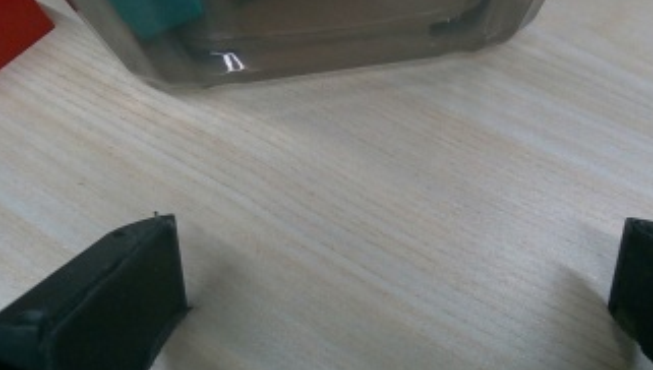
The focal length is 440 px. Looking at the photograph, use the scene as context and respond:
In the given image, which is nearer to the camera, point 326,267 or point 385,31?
point 326,267

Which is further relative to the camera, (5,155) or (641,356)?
(5,155)

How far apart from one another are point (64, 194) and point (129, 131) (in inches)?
0.89

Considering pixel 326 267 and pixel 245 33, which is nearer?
pixel 326 267

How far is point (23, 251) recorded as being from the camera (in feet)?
0.354

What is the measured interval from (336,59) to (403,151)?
0.036 m

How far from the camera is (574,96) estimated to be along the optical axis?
0.395 ft

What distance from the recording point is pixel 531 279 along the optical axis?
3.78 inches

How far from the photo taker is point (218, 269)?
0.336 ft

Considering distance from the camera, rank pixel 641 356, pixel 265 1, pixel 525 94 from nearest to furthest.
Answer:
pixel 641 356
pixel 525 94
pixel 265 1

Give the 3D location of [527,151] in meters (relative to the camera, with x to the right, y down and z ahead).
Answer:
(0.053, -0.009, 0.113)

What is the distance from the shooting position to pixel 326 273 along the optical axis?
0.100 metres

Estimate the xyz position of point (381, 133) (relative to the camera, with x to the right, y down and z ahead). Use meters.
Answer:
(0.015, -0.014, 0.118)

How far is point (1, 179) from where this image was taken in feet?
0.388

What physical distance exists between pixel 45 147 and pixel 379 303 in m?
0.097

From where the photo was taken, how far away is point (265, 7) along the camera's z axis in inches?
5.63

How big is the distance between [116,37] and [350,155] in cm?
6.4

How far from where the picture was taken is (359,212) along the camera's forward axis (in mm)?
107

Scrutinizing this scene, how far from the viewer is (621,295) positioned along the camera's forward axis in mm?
83

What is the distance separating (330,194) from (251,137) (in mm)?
28

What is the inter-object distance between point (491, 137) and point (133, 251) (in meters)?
0.090

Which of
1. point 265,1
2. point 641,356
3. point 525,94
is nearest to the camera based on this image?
point 641,356

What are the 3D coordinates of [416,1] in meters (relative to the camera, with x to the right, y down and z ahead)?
(0.029, -0.059, 0.141)
